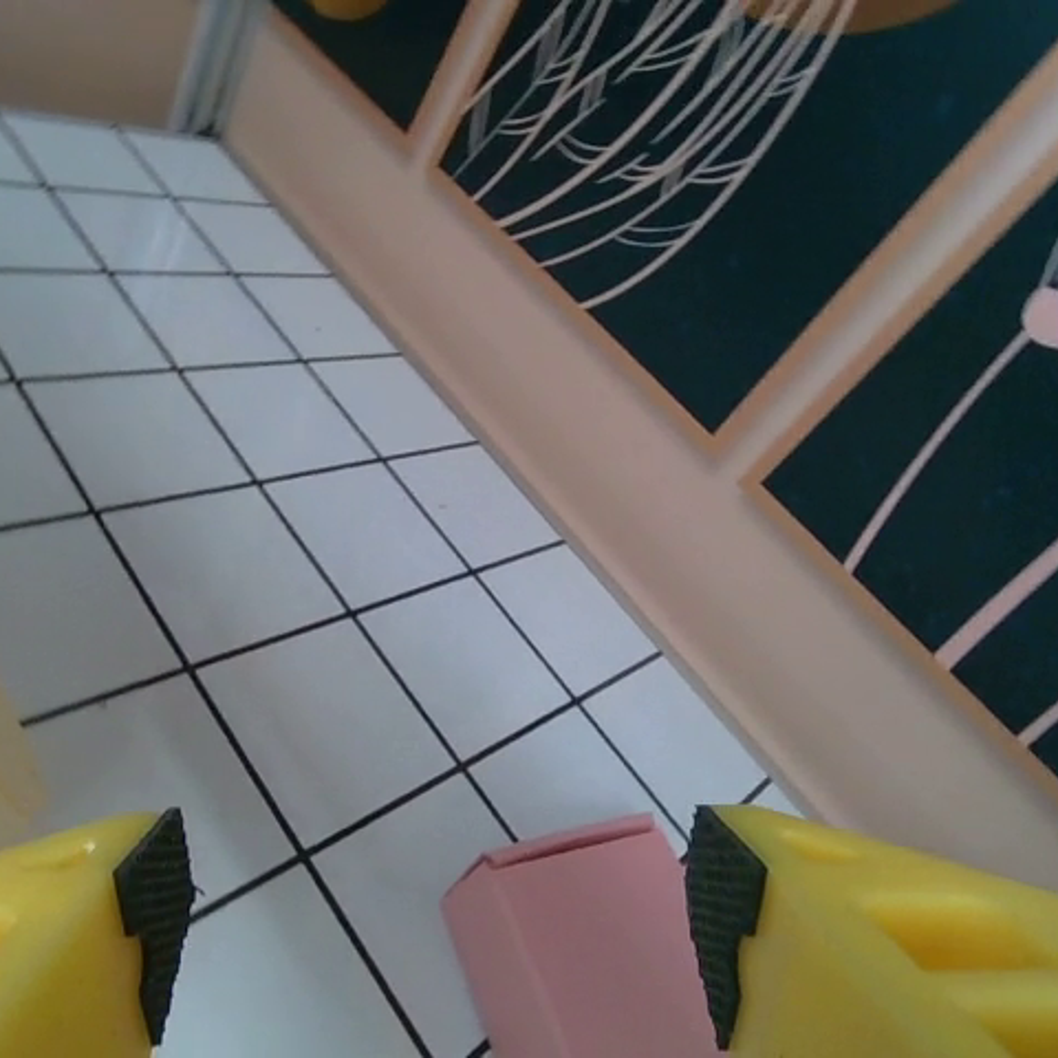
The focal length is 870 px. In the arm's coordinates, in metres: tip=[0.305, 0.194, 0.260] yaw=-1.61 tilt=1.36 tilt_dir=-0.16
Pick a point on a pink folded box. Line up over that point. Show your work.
Pink folded box: pixel (565, 948)
Going straight down, the gripper lands: below the picture
Offset right in the picture ~ 0.165 m
Offset up in the picture ~ 0.106 m
Picture right, in the arm's axes = (cos(yaw), sin(yaw)) = (cos(-1.61), sin(-1.61)) = (-0.039, -0.999)
Picture up, in the arm's axes = (-sin(yaw), cos(yaw)) = (0.999, -0.039)
Move = offset right * picture right + offset up * picture up = 0.165 * (-0.039, -0.999) + 0.106 * (0.999, -0.039) = (0.099, -0.169) m
Goal = tip + move = (0.305, 0.194) + (0.099, -0.169) = (0.404, 0.025) m
Distance to move = sqrt(0.099**2 + (-0.169)**2) = 0.196 m
Lined up before moving (within 0.02 m)? 0.196 >= 0.02, so no
